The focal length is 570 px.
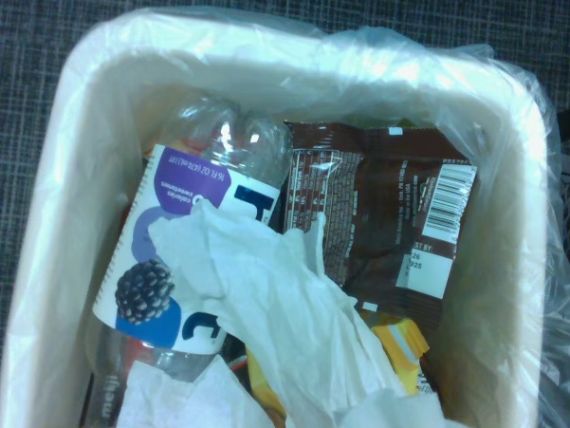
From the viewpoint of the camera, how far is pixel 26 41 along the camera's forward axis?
0.59 m

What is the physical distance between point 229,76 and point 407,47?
0.10 m

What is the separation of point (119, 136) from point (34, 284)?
11.4 centimetres

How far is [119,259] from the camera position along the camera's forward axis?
1.081ft

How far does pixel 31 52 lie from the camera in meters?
0.59

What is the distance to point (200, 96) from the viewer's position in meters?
0.35

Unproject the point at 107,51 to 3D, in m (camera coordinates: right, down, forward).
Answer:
(-0.094, -0.086, 0.306)

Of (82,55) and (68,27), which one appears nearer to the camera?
(82,55)

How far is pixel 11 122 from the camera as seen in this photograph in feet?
1.91

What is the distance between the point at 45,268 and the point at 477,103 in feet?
0.80

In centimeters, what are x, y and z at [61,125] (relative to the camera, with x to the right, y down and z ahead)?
(-11.5, -4.6, 29.8)

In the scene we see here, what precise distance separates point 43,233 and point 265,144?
0.450 feet

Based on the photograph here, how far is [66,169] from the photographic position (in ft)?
0.98

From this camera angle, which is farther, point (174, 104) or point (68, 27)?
point (68, 27)

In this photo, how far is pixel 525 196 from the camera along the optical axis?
0.30 metres

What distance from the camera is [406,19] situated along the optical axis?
1.989 ft

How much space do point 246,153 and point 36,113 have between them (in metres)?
0.33

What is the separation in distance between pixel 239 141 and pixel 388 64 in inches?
3.94

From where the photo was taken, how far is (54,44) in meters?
0.59

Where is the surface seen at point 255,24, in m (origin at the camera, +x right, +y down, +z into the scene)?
(-0.016, -0.102, 0.308)

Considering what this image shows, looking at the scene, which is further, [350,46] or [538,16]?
[538,16]
